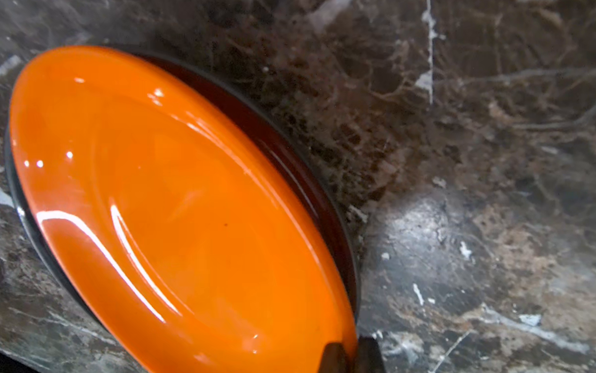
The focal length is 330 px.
the spot at pixel (71, 21) depth: 132 mm.
depth at the spot at pixel (503, 156): 93 mm.
Euclidean the spot at pixel (71, 21)–the spot at pixel (218, 226): 86 mm.
the spot at pixel (413, 175) distance from viewpoint: 107 mm.
the spot at pixel (448, 293) camera range: 123 mm.
the spot at pixel (218, 226) distance to camera: 134 mm.
distance from the spot at pixel (413, 175) to the spot at pixel (395, 206): 14 mm.
